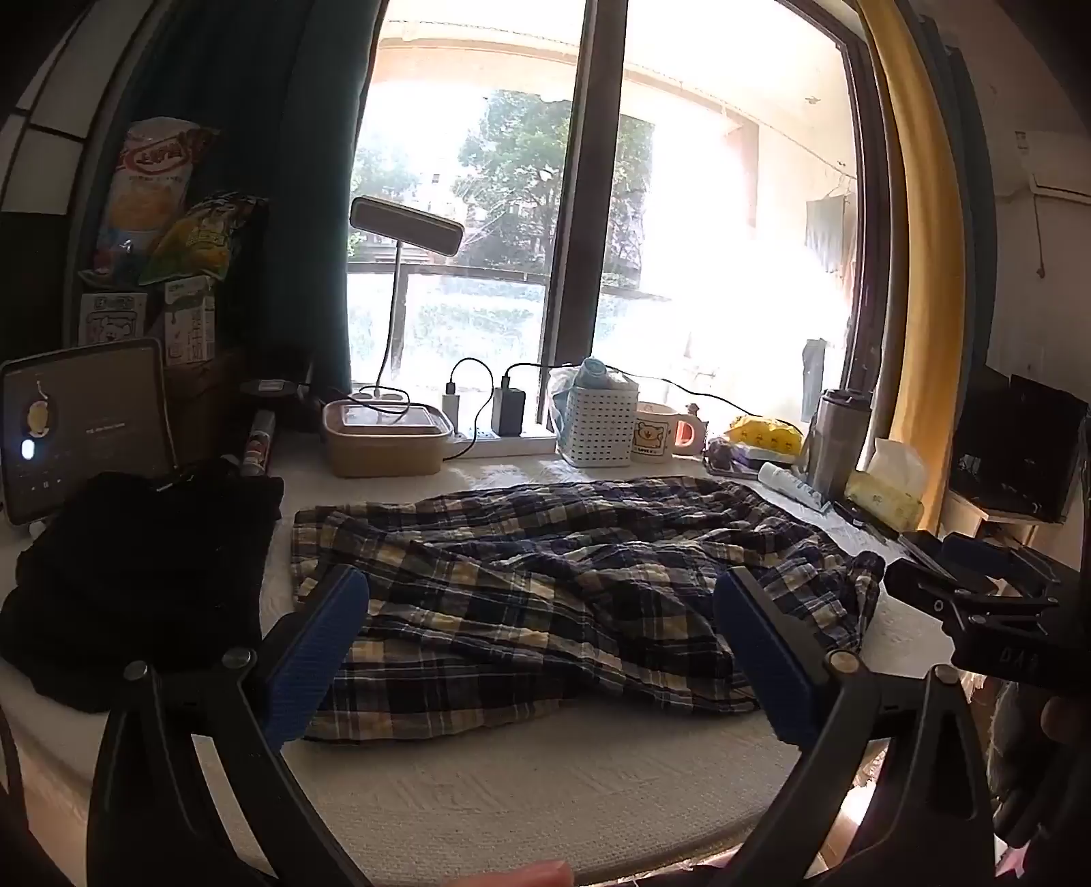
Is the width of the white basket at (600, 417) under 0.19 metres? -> Yes.
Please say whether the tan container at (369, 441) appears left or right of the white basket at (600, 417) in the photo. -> Left.
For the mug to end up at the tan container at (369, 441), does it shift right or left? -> Left.
